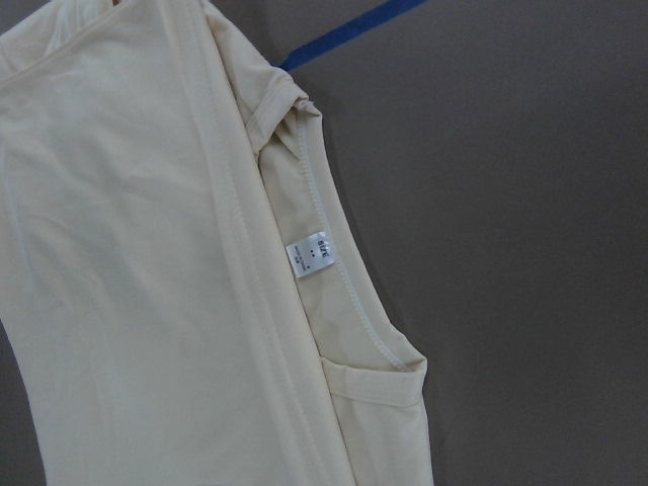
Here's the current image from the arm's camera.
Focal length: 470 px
What's the distance from my viewpoint to the surface at x=557, y=177?
[1] 23.1 cm [2] 38.7 cm [3] 64.6 cm
1
Can you tell me whether the surface at x=576, y=219 or the surface at x=318, y=34 is closer to the camera?
[1] the surface at x=576, y=219 [2] the surface at x=318, y=34
1
Compared to the surface at x=493, y=255, how much farther from the lens is the surface at x=127, y=58?
[1] 2.6 cm [2] 7.5 cm [3] 4.4 cm [4] 1.6 cm
2
Tell me how far into the scene the surface at x=244, y=65 sits, measured from the camera.
[1] 27.7 cm [2] 12.9 cm
1
